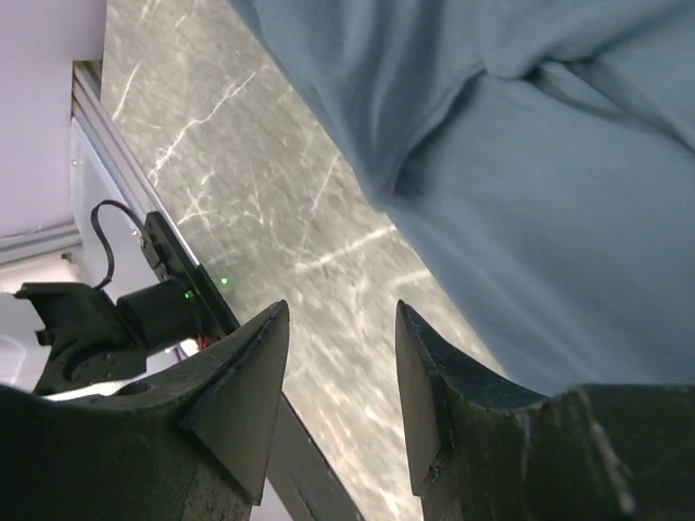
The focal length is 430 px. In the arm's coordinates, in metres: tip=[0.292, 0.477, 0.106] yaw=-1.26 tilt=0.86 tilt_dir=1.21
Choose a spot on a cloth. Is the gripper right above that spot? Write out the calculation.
Cloth: pixel (517, 130)
Going straight down, the gripper lands at: (463, 247)
Offset right in the picture ≈ 0.020 m
Offset up in the picture ≈ 0.056 m
Picture right, in the arm's axes = (cos(yaw), sin(yaw)) = (cos(-1.26), sin(-1.26)) = (0.306, -0.952)
Picture up, in the arm's axes = (-sin(yaw), cos(yaw)) = (0.952, 0.306)
Move = offset right · picture right + offset up · picture up = 0.020 · (0.306, -0.952) + 0.056 · (0.952, 0.306) = (0.059, -0.002) m
New position = tip + move = (0.292, 0.477) + (0.059, -0.002) = (0.351, 0.475) m
Length of the move = √(0.059² + (-0.002)²) = 0.059 m
Lined up (within 0.02 m)? 0.059 ≥ 0.02, so no
